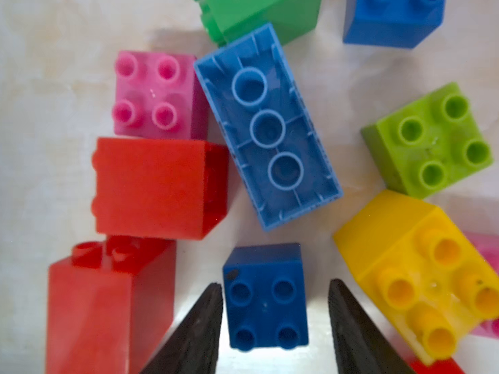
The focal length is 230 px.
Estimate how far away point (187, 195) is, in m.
0.08
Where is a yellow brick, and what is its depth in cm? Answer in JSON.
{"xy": [422, 272], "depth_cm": 6.6}
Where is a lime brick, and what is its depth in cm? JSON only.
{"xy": [429, 147], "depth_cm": 8.3}
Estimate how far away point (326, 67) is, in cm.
10.4
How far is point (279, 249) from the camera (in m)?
0.10
